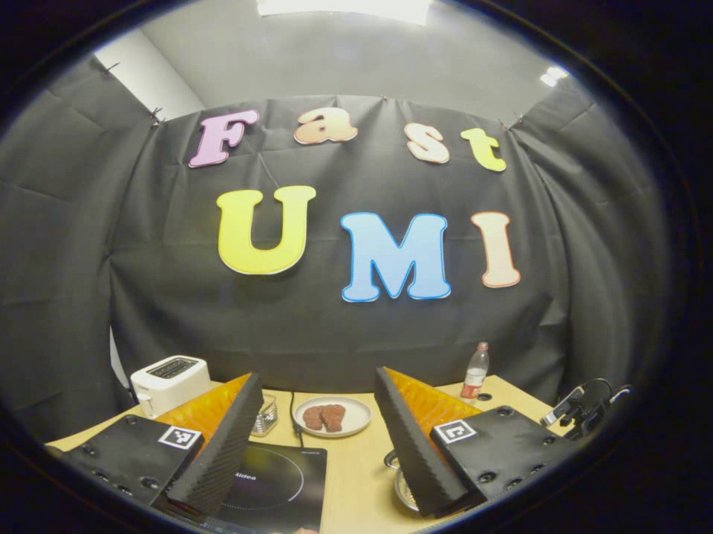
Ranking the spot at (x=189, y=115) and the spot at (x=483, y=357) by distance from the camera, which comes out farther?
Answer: the spot at (x=189, y=115)
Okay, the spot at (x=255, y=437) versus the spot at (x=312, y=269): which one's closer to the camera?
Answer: Closer: the spot at (x=255, y=437)
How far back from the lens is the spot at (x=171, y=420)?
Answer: Close to 5.9 centimeters.
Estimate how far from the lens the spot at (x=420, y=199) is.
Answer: I'd say 84.1 centimeters.
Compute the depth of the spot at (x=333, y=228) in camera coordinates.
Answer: Close to 79.2 centimeters.
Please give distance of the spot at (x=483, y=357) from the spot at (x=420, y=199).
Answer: Close to 64.3 centimeters.
